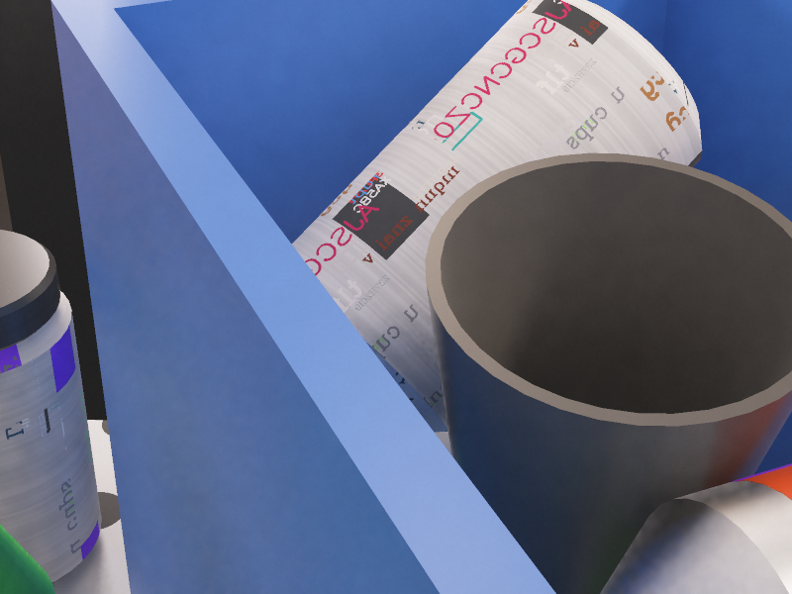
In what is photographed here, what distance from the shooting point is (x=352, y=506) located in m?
0.213

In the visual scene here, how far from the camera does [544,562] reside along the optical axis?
0.297 m

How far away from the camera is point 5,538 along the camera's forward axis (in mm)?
313

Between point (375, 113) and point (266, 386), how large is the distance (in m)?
0.190

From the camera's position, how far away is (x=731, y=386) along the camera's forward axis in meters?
0.315

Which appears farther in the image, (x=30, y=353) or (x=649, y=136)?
(x=30, y=353)

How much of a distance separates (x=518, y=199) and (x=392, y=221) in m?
0.043

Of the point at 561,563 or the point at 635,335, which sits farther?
the point at 635,335

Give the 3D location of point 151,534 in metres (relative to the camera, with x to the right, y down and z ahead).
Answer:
(-0.071, 0.069, 0.414)

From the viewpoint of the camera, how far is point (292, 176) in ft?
1.386

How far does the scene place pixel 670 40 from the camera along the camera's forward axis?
1.470 feet

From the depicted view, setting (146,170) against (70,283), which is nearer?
(146,170)

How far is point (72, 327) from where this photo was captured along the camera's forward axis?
19.01 inches

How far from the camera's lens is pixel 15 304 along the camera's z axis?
1.477 ft

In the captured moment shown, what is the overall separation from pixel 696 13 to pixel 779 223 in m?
0.154

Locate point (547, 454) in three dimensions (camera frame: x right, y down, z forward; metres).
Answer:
(0.028, 0.029, 0.267)

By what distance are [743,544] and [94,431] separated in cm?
39.3
